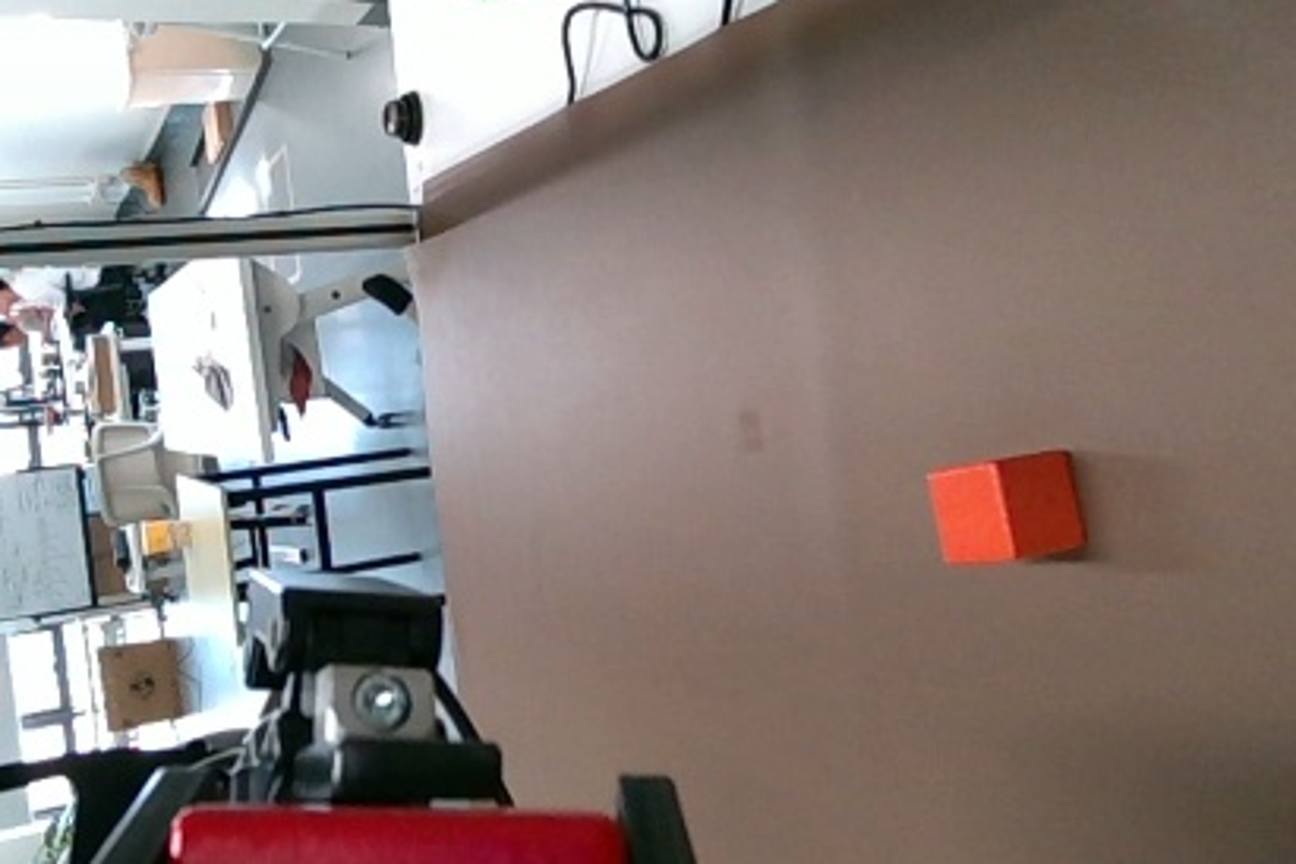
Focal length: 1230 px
### With the gripper opened to 2 cm, will the red block at (x=1004, y=509) fit between the fingers? Reply YES or NO.
NO

### length the red block at (x=1004, y=509) please
Best guess, 6.6 cm.

